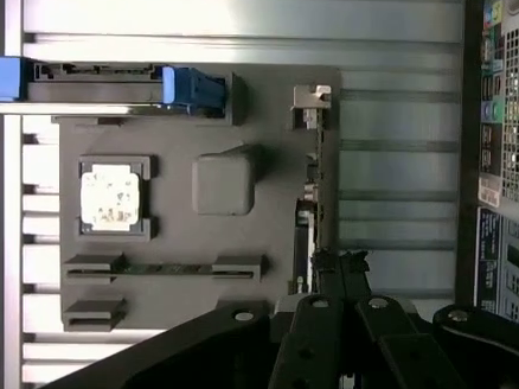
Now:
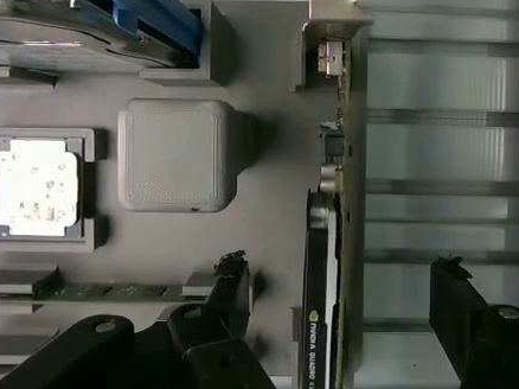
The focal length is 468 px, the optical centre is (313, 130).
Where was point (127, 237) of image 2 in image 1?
[172, 231]
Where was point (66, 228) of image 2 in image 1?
[131, 225]
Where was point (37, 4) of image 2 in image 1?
[152, 109]
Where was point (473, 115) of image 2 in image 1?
[416, 144]
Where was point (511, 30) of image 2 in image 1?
[442, 83]
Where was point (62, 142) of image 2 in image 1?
[128, 166]
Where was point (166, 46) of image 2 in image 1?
[206, 110]
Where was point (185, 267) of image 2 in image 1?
[213, 252]
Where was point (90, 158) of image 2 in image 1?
[147, 177]
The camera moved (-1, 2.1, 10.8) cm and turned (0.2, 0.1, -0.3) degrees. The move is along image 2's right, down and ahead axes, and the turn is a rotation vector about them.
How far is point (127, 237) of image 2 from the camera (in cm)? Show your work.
In image 1: (172, 231)
Lens distortion: small
With the camera's turn undone = (172, 231) rotated by (-0.2, -0.1, 0.3) degrees = (170, 232)
Parallax in x = 170 − 127 = 43 px
Pixels from centre = 170 − 313 = -143 px
Depth = (focal length × move right − pixels from centre × move ahead) ÷ parallax = (468 × (-1) − (-143) × 10.8) ÷ 43 = (-468 − (-1544.4)) ÷ 43 = 1076.4 ÷ 43 = 25.0 cm
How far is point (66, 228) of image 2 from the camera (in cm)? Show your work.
In image 1: (131, 225)
Lens distortion: small
With the camera's turn undone = (131, 225) rotated by (-0.2, -0.1, 0.3) degrees = (129, 226)
Parallax in x = 129 − 66 = 63 px
Pixels from centre = 129 − 313 = -184 px
Depth = (focal length × move right − pixels from centre × move ahead) ÷ parallax = (468 × (-1) − (-184) × 10.8) ÷ 63 = (-468 − (-1987.2)) ÷ 63 = 1519.2 ÷ 63 = 24.1 cm
